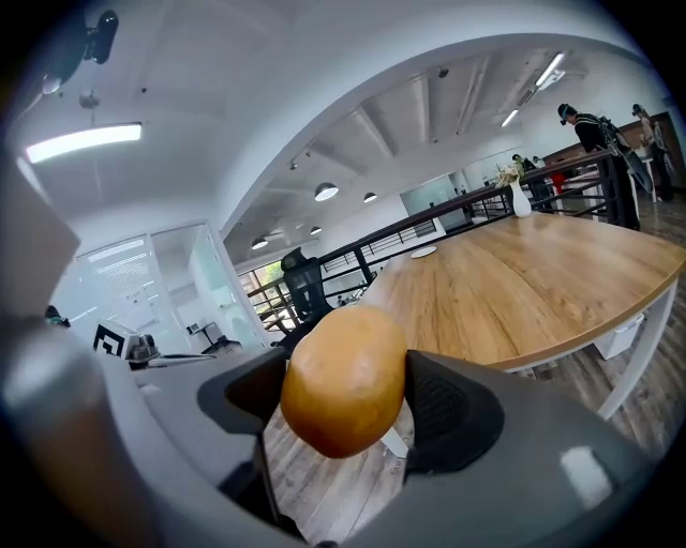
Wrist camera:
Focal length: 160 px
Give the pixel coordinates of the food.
(343, 381)

